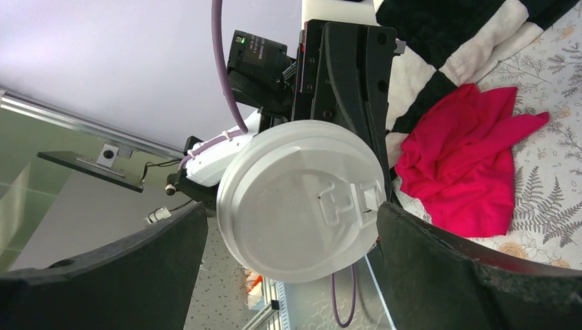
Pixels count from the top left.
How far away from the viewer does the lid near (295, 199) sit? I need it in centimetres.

15.1 centimeters

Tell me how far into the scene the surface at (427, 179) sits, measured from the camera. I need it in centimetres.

56.0 centimeters

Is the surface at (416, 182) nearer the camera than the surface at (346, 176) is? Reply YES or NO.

NO

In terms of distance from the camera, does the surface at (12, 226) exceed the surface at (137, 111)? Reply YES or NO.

YES

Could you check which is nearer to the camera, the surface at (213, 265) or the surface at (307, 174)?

the surface at (307, 174)

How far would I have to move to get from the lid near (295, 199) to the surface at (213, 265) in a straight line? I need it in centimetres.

250.9 centimeters

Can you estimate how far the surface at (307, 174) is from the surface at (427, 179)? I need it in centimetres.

48.1 centimeters

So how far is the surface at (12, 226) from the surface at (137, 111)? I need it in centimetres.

376.2 centimeters

